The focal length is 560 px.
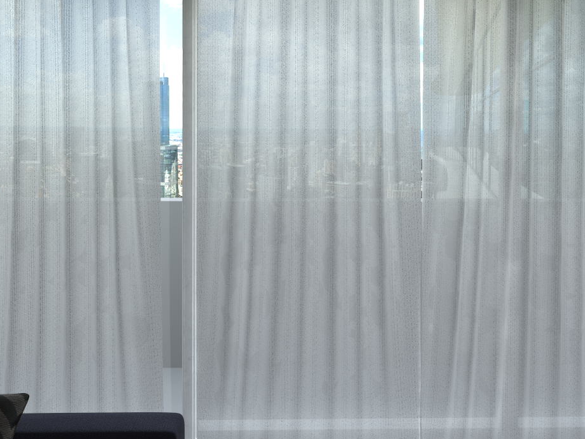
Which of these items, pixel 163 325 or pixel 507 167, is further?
pixel 163 325

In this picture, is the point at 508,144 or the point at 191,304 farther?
the point at 191,304

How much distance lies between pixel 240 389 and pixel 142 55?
1.73 meters

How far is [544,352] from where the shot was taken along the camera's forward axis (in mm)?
2905

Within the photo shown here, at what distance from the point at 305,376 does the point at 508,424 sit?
3.48 ft

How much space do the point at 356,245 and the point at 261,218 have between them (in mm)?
488

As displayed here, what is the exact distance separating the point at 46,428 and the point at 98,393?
622 millimetres

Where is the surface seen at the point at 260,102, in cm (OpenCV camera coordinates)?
(-16, -57, 271)

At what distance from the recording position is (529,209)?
2.81 m

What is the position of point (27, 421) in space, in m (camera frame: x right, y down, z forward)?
(-1.06, 0.80, 2.31)

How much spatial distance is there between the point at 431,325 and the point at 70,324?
1.79 meters

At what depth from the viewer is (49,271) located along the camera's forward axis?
283cm

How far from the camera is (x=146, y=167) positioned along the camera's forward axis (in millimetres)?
2798

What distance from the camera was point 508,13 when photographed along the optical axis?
8.78 feet

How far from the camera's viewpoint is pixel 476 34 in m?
2.74

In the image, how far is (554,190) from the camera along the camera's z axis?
9.11ft

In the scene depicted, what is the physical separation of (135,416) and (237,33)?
1.74m

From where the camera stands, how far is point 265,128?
2.77m

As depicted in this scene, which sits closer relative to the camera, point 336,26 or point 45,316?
point 336,26

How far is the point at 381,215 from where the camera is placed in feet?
9.03

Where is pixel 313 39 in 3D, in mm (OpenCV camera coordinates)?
(104, -893, 2724)
